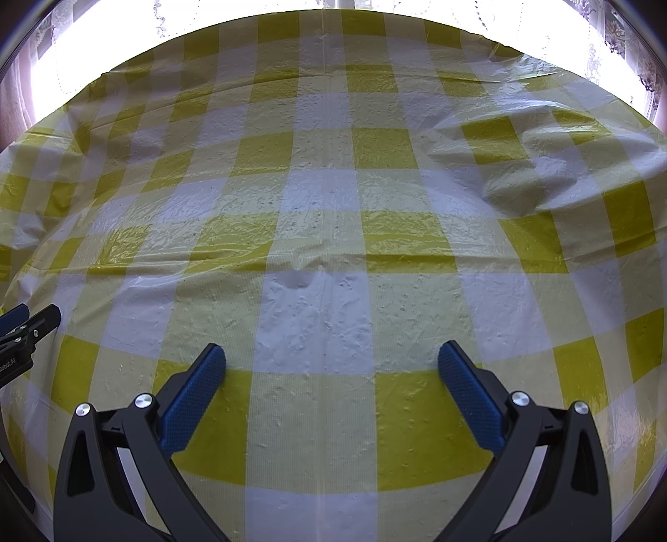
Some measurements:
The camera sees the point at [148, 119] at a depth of 235 mm.
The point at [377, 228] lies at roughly 164 mm from the camera.
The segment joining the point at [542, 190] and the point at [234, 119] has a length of 320 mm.
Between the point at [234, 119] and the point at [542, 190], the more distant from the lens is the point at [234, 119].
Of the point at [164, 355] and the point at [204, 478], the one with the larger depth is the point at [164, 355].
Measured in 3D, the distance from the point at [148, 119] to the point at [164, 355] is 328 mm.
